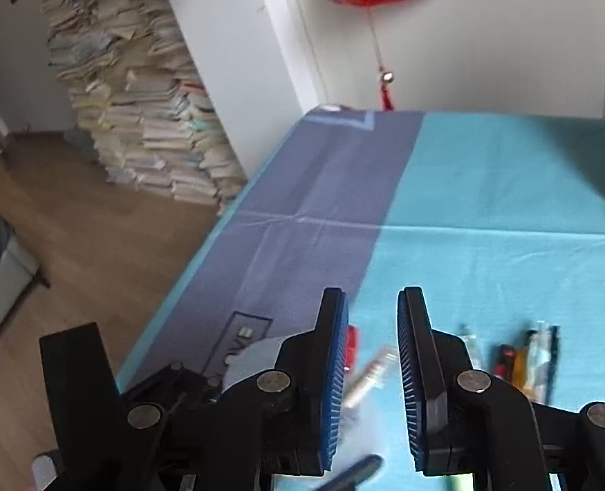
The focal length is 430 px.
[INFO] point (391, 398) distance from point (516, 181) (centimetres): 23.4
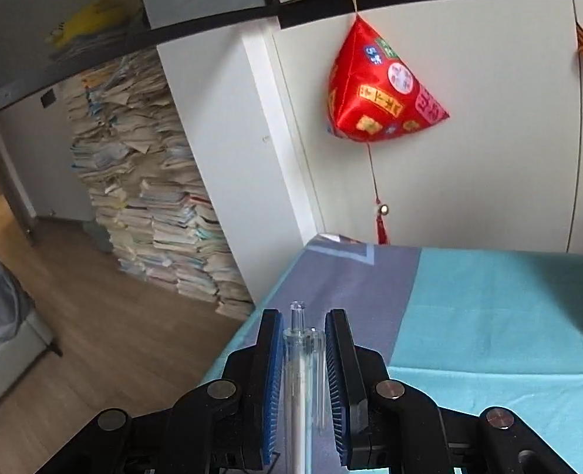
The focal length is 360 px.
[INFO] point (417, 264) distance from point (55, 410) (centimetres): 128.7
